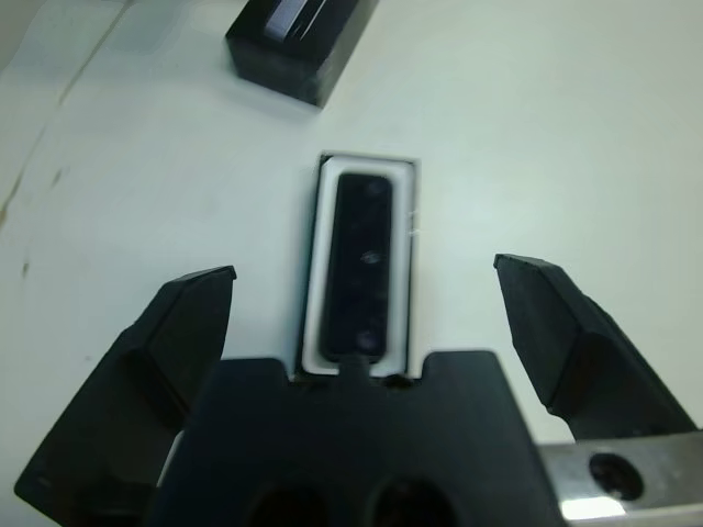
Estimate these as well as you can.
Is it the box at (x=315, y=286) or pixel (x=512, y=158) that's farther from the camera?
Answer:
Pixel (x=512, y=158).
